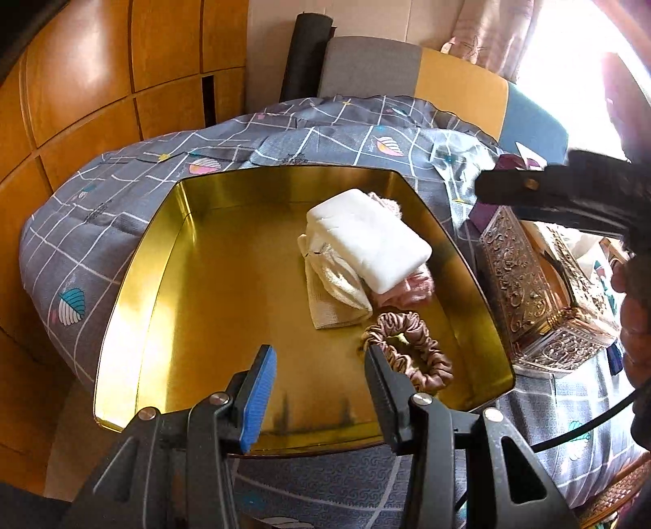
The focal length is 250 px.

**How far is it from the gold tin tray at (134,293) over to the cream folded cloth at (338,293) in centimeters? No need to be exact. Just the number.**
17

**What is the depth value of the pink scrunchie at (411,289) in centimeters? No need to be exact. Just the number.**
19

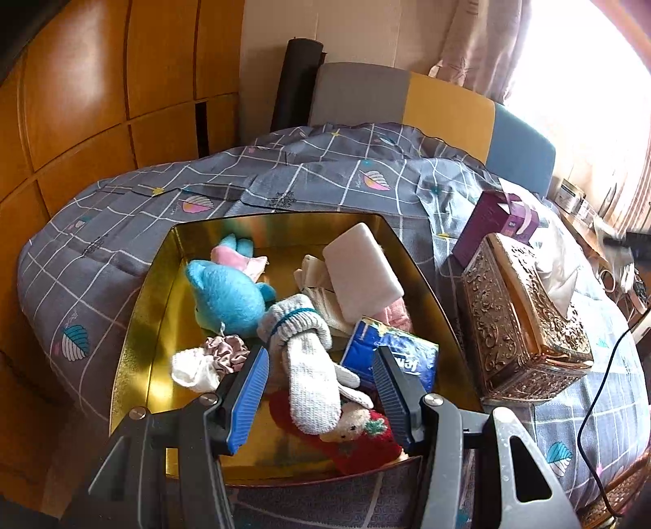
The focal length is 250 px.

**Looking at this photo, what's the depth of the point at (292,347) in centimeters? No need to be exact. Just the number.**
16

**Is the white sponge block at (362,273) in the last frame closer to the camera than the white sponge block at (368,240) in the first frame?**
no

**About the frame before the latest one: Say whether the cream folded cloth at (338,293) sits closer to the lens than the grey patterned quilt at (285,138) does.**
yes

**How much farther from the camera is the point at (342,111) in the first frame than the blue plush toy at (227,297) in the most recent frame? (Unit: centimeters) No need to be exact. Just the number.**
37

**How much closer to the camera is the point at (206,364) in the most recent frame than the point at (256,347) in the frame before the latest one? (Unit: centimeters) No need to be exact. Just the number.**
3

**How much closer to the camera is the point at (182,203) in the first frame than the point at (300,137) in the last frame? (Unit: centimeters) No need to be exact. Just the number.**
49

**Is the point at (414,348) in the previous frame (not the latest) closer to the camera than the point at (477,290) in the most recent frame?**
yes

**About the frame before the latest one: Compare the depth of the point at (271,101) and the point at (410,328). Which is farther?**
point at (271,101)

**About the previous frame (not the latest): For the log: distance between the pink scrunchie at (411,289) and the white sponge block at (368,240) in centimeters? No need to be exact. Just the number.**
5

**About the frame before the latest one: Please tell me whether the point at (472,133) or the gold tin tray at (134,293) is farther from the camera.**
point at (472,133)

